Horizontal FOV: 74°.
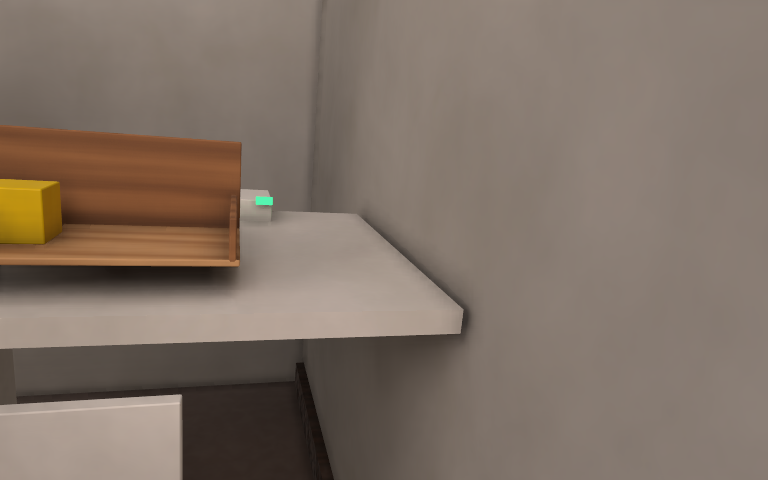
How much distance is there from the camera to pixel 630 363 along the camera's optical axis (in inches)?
14.03

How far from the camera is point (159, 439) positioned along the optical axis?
1.707 ft

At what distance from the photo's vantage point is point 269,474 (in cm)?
149.8

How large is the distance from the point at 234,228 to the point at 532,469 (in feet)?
1.24

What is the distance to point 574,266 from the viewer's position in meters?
0.42

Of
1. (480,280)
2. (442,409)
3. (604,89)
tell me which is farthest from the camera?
(442,409)

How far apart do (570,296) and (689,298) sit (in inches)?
4.53

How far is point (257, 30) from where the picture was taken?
168.9 cm

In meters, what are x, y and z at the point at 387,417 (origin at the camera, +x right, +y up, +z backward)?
(0.006, -0.314, -0.906)

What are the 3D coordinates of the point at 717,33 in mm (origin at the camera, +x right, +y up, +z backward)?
(193, 120, -297)

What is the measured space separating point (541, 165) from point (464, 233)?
17.1 centimetres

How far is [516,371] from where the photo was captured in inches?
19.64

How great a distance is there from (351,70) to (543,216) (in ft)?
3.00

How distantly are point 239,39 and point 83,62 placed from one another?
477 millimetres

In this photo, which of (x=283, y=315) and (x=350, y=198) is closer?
(x=283, y=315)

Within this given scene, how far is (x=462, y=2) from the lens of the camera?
63.8 cm

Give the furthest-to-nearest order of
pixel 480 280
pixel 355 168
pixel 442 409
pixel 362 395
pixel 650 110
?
pixel 355 168 → pixel 362 395 → pixel 442 409 → pixel 480 280 → pixel 650 110

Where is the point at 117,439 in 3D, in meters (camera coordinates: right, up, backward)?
(-0.265, -0.198, -0.509)

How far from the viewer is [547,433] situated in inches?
17.63

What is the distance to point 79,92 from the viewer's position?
159.7 centimetres

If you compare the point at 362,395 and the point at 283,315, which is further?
the point at 362,395

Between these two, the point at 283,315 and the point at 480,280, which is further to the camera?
the point at 480,280

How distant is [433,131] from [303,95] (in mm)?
1164
